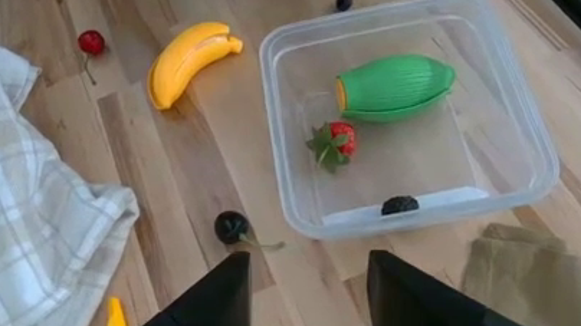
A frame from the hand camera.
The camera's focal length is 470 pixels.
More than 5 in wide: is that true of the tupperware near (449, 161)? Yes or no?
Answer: Yes
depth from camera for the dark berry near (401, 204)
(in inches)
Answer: 13.1 in
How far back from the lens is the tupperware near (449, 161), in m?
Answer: 0.359 m
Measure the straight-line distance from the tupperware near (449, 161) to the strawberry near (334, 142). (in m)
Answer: 0.093 m
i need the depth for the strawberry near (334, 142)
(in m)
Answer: 0.345 m
